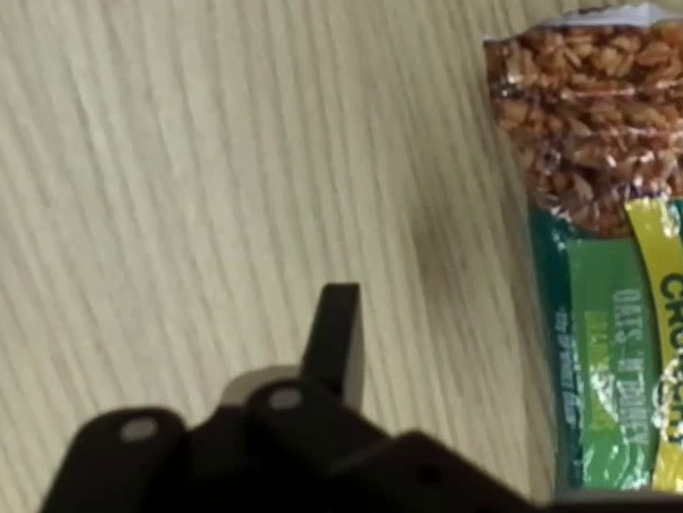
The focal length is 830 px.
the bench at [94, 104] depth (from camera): 187 mm
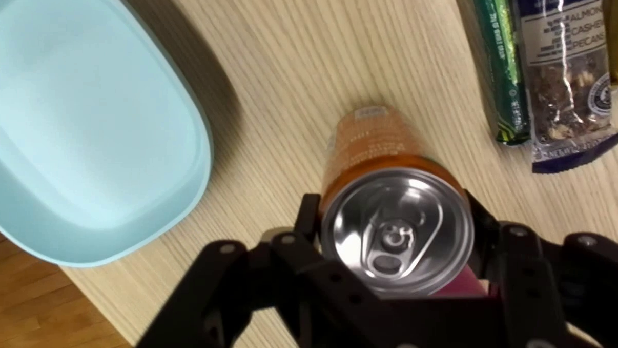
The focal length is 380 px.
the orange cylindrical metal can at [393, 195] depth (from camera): 137 mm
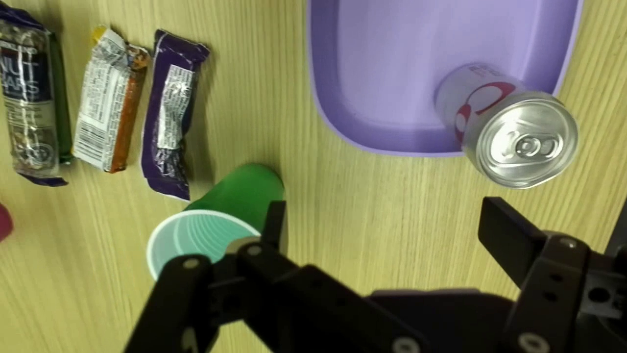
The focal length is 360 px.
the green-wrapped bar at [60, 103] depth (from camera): 324 mm
